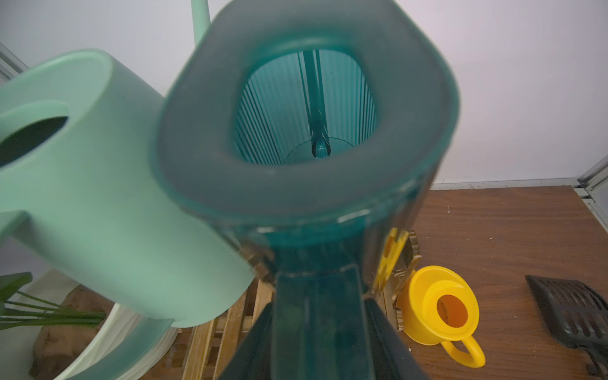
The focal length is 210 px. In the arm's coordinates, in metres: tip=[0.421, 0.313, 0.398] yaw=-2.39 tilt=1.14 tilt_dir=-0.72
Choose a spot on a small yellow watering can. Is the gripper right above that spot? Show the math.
Small yellow watering can: pixel (438, 305)
Spot straight below the gripper: (357, 355)
Error right in the image ≈ 0.132 m
Error up in the image ≈ 0.055 m
Image right, in the arm's axes = (cos(yaw), sin(yaw)) = (cos(-2.39), sin(-2.39)) = (-0.731, -0.683)
Image up, in the arm's axes = (-sin(yaw), cos(yaw)) = (0.683, -0.731)
Move = error right × image right + error up × image up = 0.132 × (-0.731, -0.683) + 0.055 × (0.683, -0.731) = (-0.059, -0.130) m
New position = tip + move = (0.421, 0.313) + (-0.059, -0.130) = (0.362, 0.183) m
Length of the move = √((-0.059)² + (-0.130)²) = 0.143 m
Lined up (within 0.02 m)? 0.143 ≥ 0.02, so no
